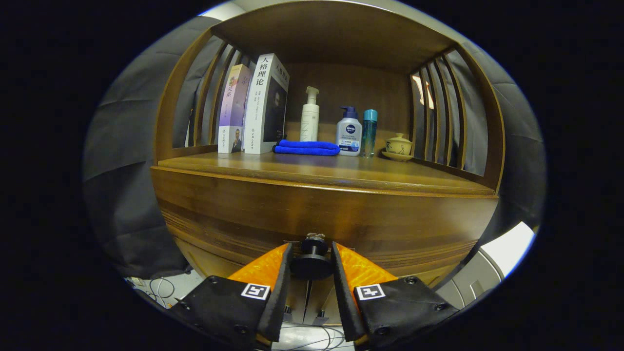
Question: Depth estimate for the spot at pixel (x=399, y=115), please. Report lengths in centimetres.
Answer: 42.1 centimetres.

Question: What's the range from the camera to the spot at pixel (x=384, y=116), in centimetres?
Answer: 43.0 centimetres.

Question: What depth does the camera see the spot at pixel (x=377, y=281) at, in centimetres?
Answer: 7.2 centimetres.

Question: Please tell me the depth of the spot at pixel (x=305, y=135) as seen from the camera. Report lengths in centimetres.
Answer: 36.5 centimetres.

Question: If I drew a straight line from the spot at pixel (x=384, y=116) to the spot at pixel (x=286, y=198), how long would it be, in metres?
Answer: 0.454 metres.

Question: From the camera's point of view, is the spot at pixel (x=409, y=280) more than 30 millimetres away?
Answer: Yes.

